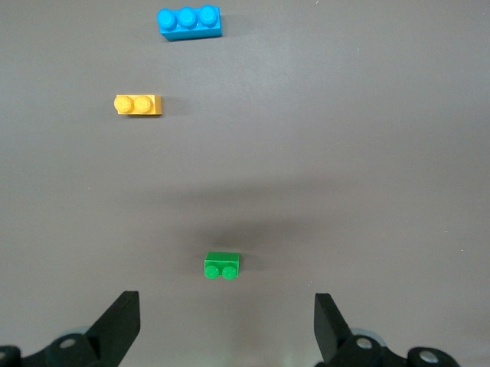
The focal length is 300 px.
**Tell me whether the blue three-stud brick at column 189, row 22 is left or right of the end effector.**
left

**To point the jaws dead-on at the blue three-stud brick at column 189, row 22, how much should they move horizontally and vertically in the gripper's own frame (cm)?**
Move the gripper 7.6 cm to the left and 28.1 cm up.

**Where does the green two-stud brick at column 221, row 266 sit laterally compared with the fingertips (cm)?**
3.7 cm to the left, approximately.

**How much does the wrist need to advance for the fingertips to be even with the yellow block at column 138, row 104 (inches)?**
12.6 in from the fingertips.

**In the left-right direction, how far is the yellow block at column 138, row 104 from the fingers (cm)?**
Probably 16.4 cm to the left.

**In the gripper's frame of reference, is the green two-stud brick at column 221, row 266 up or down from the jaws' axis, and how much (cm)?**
In the gripper's frame, the vertical correction needed to align with the green two-stud brick at column 221, row 266 is 11.4 cm down.

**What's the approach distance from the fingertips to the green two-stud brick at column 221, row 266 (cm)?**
Looks like 36.4 cm.

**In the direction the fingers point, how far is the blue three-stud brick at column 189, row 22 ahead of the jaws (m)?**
Around 0.298 m forward.

